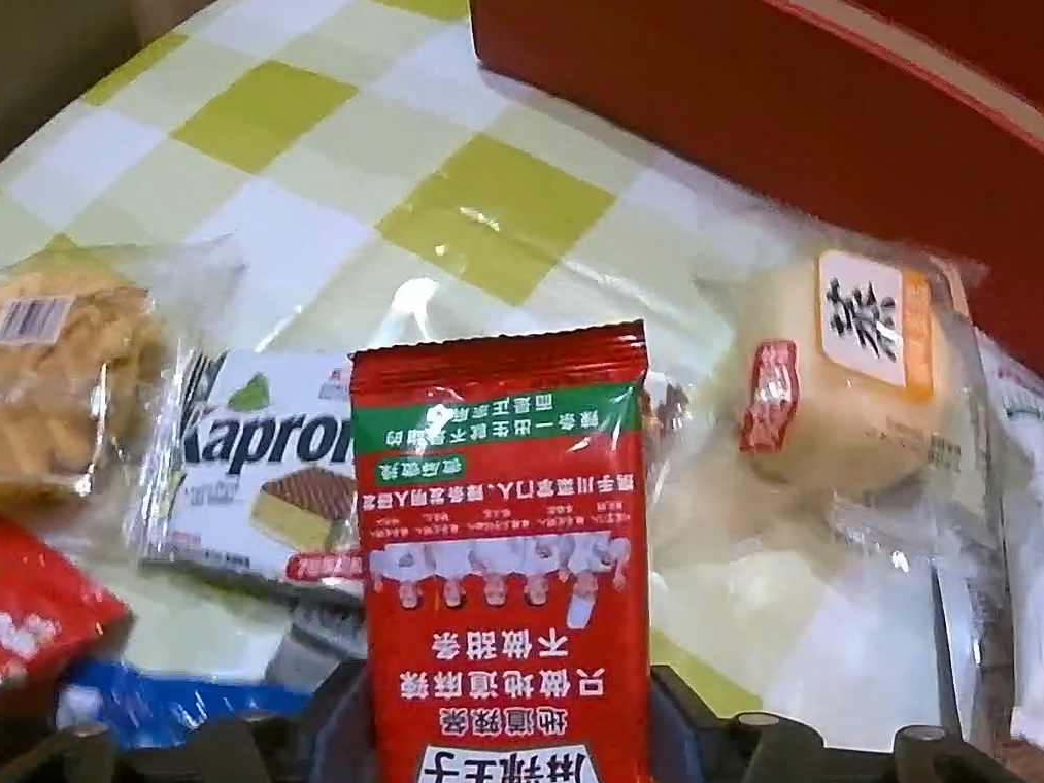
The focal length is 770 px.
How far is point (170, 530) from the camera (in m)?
0.171
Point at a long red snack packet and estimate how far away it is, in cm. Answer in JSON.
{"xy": [496, 452], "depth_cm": 13.1}
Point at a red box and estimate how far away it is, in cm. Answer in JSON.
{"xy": [742, 1], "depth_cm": 16.9}
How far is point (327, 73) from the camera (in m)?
0.259
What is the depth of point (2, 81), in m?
0.251
